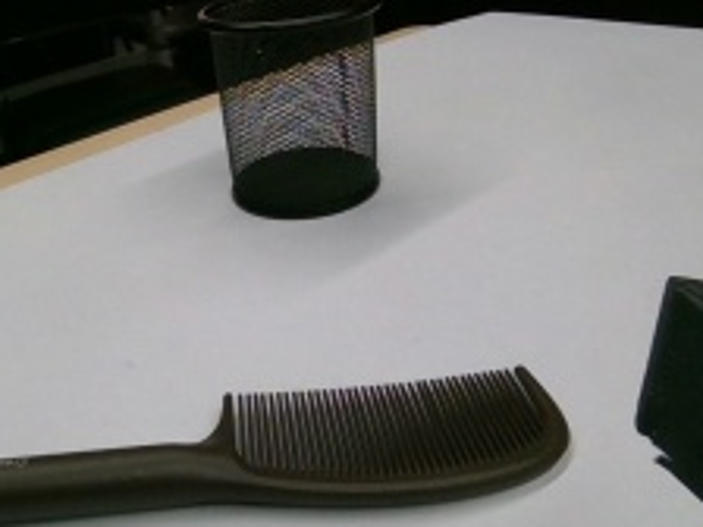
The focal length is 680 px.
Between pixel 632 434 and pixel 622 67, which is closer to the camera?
pixel 632 434

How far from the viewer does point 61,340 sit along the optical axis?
0.265 meters

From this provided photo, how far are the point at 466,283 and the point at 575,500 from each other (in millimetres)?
115

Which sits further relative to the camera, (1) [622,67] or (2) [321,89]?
(1) [622,67]

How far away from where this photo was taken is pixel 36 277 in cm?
31.2

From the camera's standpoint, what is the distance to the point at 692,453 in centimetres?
8.9

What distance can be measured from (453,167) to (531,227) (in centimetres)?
8.2

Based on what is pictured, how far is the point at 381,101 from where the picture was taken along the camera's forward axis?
20.29 inches

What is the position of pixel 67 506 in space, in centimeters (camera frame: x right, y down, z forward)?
(-8.2, 7.0, 18.4)

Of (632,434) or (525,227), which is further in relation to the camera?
(525,227)

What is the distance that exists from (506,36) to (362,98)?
14.36 inches

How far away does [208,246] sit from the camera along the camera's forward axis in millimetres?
333

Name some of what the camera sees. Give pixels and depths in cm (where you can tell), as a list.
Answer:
- mesh cup (296, 98)
- comb (302, 453): 20.2 cm

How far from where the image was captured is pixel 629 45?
0.597 meters

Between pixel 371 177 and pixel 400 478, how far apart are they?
0.677ft

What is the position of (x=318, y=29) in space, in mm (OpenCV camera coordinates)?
(-16, -104, 309)

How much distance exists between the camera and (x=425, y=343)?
10.13 inches

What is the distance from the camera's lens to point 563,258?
12.14 inches
